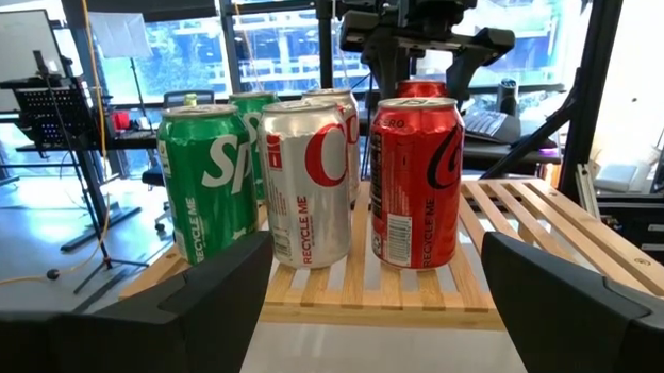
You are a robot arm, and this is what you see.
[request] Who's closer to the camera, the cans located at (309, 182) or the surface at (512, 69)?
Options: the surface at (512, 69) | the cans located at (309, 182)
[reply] the cans located at (309, 182)
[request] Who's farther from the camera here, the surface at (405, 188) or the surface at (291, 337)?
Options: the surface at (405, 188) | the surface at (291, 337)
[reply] the surface at (291, 337)
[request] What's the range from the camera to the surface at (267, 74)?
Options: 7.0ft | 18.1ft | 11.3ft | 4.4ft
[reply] 11.3ft
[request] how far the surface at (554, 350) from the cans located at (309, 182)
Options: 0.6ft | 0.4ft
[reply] 0.6ft
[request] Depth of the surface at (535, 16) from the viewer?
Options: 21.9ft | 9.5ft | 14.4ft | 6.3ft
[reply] 9.5ft
